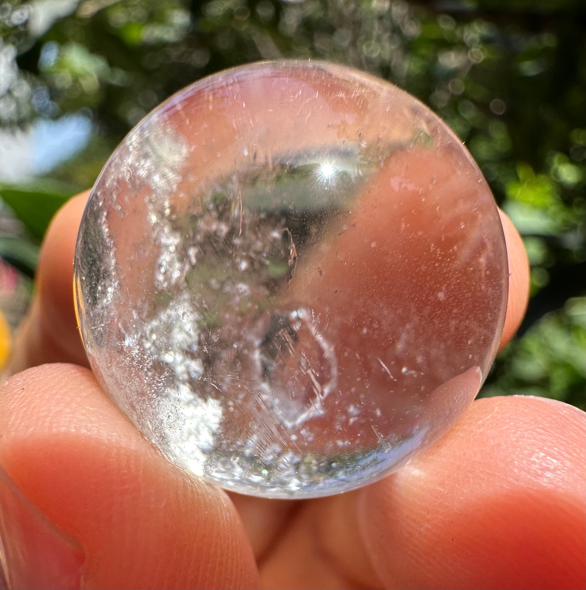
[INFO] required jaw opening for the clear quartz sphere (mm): 30
